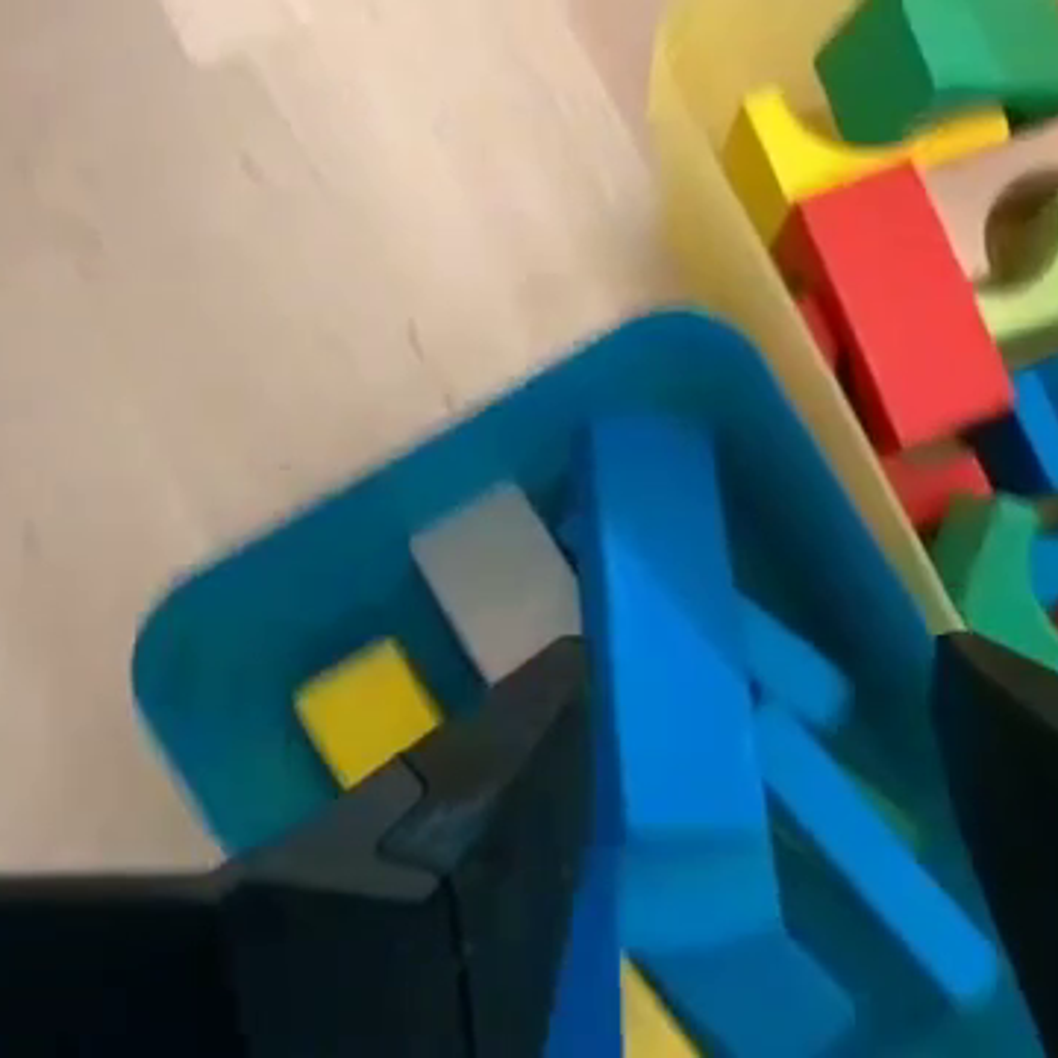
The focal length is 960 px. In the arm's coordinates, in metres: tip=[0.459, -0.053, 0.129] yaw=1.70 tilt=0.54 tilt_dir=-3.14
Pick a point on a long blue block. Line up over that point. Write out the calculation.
Long blue block: pixel (665, 733)
Going straight down, the gripper lands at: (690, 695)
Error right in the picture ≈ -0.005 m
Error up in the picture ≈ -0.006 m
Picture right, in the arm's axes = (cos(yaw), sin(yaw)) = (cos(1.70), sin(1.70)) = (-0.129, 0.992)
Picture up, in the arm's axes = (-sin(yaw), cos(yaw)) = (-0.992, -0.129)
Move = error right × picture right + error up × picture up = -0.005 × (-0.129, 0.992) + (-0.006) × (-0.992, -0.129) = (0.007, -0.004) m
New position = tip + move = (0.459, -0.053) + (0.007, -0.004) = (0.466, -0.057) m
Distance to move = √(0.007² + (-0.004)²) = 0.008 m
Lined up before moving (within 0.02 m)? 0.008 < 0.02, so yes
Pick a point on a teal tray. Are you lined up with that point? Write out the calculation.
Teal tray: pixel (245, 662)
Going straight down, the gripper lands at: (690, 695)
Error right in the picture ≈ -0.090 m
Error up in the picture ≈ 0.006 m
Picture right, in the arm's axes = (cos(yaw), sin(yaw)) = (cos(1.70), sin(1.70)) = (-0.129, 0.992)
Picture up, in the arm's axes = (-sin(yaw), cos(yaw)) = (-0.992, -0.129)
Move = error right × picture right + error up × picture up = -0.090 × (-0.129, 0.992) + 0.006 × (-0.992, -0.129) = (0.006, -0.090) m
New position = tip + move = (0.459, -0.053) + (0.006, -0.090) = (0.465, -0.143) m
Distance to move = √(0.006² + (-0.090)²) = 0.090 m
Lined up (within 0.02 m)? 0.090 ≥ 0.02, so no
